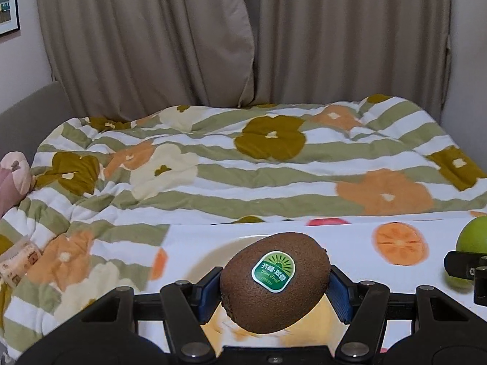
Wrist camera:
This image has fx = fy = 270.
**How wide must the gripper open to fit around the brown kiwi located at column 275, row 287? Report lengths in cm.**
5.9 centimetres.

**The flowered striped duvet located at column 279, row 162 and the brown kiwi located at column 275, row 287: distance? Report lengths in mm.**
767 millimetres.

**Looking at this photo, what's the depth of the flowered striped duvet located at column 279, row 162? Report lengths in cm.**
86.2 centimetres.

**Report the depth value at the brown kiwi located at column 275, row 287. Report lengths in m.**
0.119 metres.

